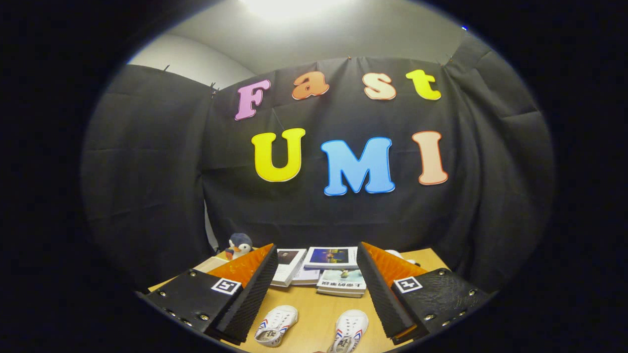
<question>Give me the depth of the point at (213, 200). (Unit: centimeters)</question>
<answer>107.2 centimeters</answer>
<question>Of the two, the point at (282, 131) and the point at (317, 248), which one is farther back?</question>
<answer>the point at (282, 131)</answer>
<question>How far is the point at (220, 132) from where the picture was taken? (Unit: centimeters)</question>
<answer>110.0 centimeters</answer>
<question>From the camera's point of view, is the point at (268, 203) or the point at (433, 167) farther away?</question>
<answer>the point at (268, 203)</answer>
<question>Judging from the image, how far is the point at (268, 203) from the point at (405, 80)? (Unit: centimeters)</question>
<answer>122.8 centimeters</answer>
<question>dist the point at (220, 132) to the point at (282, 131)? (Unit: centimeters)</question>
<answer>57.9 centimeters</answer>
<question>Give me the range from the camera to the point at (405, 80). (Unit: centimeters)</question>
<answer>72.5 centimeters</answer>
